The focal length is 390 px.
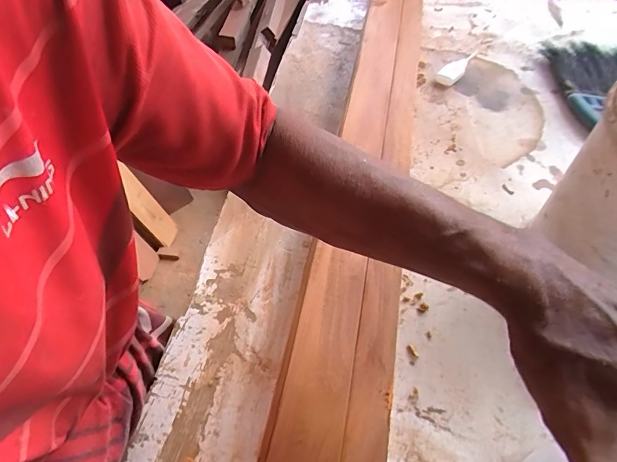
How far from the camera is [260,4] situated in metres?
1.696

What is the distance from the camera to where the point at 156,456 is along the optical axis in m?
0.362

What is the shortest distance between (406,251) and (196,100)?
0.166 m

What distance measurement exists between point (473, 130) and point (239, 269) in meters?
0.403

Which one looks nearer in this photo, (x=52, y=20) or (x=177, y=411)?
(x=52, y=20)

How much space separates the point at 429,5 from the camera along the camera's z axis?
2.639ft

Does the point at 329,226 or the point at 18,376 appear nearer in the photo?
the point at 18,376

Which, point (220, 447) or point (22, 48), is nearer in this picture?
point (22, 48)

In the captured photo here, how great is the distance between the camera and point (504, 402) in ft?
1.215

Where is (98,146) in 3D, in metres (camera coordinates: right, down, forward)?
(-0.118, -0.048, 0.219)

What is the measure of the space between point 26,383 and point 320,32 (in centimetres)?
76.7

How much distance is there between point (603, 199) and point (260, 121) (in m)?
0.295

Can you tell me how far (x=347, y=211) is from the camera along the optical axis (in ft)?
0.893

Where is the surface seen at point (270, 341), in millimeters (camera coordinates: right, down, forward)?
(-41, 118, 418)

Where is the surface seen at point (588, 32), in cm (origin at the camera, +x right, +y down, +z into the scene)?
(51.1, -36.2, 71.2)

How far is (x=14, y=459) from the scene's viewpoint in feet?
0.755

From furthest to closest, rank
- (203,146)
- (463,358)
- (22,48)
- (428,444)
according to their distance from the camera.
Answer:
1. (463,358)
2. (428,444)
3. (203,146)
4. (22,48)

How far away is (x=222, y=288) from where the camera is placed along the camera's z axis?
1.507ft

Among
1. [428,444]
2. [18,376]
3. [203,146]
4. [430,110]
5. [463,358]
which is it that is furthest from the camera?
[430,110]

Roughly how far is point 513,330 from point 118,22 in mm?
267

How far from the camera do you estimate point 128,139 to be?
25.0 centimetres

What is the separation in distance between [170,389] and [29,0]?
34.7cm

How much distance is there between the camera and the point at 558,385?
189mm
